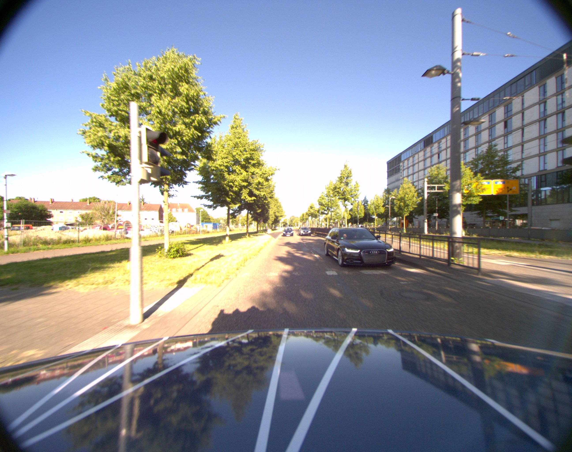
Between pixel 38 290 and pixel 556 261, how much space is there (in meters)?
16.8

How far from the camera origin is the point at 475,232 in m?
19.0

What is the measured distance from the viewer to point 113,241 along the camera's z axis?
1950 cm

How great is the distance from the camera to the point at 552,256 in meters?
8.40

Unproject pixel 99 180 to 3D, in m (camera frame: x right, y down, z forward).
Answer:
(-7.98, -2.01, 8.56)

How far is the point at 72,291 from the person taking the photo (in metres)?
5.25

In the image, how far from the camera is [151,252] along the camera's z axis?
13480 millimetres

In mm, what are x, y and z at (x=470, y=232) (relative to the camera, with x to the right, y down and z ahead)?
(17748, 365, 19407)

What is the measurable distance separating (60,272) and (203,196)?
1202cm

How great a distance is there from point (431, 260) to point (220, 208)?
19096 mm

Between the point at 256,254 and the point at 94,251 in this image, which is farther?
the point at 94,251

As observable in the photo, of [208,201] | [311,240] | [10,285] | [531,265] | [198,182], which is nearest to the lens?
[10,285]

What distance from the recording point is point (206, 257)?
38.1 feet

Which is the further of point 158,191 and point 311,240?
point 311,240

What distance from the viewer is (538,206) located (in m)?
33.8

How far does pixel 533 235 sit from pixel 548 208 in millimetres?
30707

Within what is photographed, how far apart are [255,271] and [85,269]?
22.5 ft

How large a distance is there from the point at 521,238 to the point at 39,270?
27915 millimetres

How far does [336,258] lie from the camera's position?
27.7ft

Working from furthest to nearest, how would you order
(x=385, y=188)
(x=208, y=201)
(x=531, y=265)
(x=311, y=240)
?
(x=385, y=188) → (x=311, y=240) → (x=208, y=201) → (x=531, y=265)

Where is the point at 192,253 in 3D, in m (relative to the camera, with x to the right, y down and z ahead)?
(-6.18, 1.68, 13.14)

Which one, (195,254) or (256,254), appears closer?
(256,254)

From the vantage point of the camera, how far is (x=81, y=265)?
8936 millimetres
